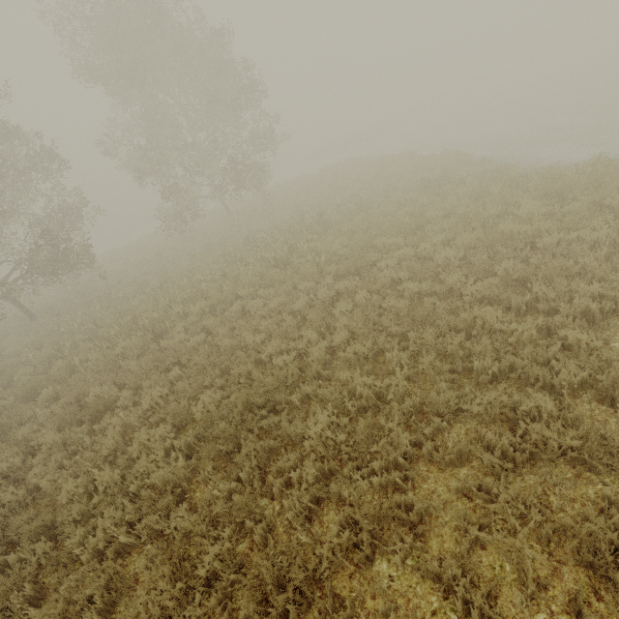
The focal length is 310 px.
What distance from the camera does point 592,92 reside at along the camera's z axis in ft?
71.5

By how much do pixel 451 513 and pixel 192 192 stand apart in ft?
70.5

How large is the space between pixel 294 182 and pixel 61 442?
27243 mm

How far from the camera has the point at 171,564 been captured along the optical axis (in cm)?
371

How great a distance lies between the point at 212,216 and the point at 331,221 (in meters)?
20.0

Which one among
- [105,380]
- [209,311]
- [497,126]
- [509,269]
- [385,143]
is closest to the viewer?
[509,269]

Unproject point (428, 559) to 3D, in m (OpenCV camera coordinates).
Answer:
(1.18, 2.47, 3.05)

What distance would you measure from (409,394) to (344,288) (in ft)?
12.5

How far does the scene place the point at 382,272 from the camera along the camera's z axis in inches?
324

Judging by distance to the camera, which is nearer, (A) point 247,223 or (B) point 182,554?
(B) point 182,554

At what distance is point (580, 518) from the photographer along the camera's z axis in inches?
122

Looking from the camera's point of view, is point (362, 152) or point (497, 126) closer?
point (497, 126)

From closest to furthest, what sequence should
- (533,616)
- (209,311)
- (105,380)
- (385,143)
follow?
(533,616) → (105,380) → (209,311) → (385,143)

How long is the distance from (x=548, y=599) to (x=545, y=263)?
5.92m

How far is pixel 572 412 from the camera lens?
12.8ft

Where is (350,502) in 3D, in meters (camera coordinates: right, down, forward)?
(0.54, 2.52, 4.04)

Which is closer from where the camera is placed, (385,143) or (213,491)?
(213,491)

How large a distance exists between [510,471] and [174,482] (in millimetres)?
4624

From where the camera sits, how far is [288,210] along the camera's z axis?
65.6 ft

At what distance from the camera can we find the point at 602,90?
21250mm

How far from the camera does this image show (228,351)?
7.95 m
